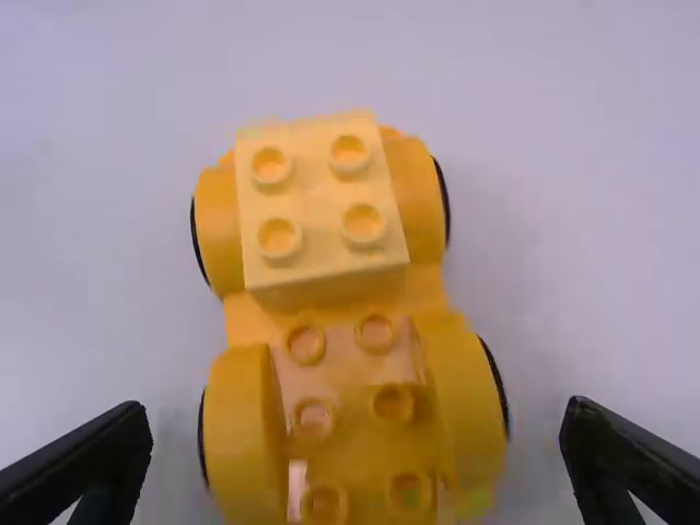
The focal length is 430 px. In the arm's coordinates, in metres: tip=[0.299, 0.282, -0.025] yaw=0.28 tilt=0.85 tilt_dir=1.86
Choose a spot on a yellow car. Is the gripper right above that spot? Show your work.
Yellow car: at (339, 292)
Where the gripper would land: (354, 424)
Error right in the image ≈ -0.003 m
Error up in the image ≈ 0.026 m
Image right, in the arm's axes = (cos(yaw), sin(yaw)) = (cos(0.28), sin(0.28)) = (0.961, 0.276)
Image up, in the arm's axes = (-sin(yaw), cos(yaw)) = (-0.276, 0.961)
Move = error right × image right + error up × image up = -0.003 × (0.961, 0.276) + 0.026 × (-0.276, 0.961) = (-0.010, 0.024) m
Goal = tip + move = (0.299, 0.282) + (-0.010, 0.024) = (0.289, 0.306) m
Length of the move = √((-0.010)² + 0.024²) = 0.026 m
Lined up (within 0.02 m)? 0.026 ≥ 0.02, so no
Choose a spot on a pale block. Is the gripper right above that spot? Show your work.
Pale block: at (322, 196)
Where the gripper would land: (354, 424)
Error right in the image ≈ -0.006 m
Error up in the image ≈ 0.043 m
Image right, in the arm's axes = (cos(yaw), sin(yaw)) = (cos(0.28), sin(0.28)) = (0.961, 0.276)
Image up, in the arm's axes = (-sin(yaw), cos(yaw)) = (-0.276, 0.961)
Move = error right × image right + error up × image up = -0.006 × (0.961, 0.276) + 0.043 × (-0.276, 0.961) = (-0.018, 0.040) m
Goal = tip + move = (0.299, 0.282) + (-0.018, 0.040) = (0.281, 0.322) m
Length of the move = √((-0.018)² + 0.040²) = 0.044 m
Lined up (within 0.02 m)? 0.044 ≥ 0.02, so no
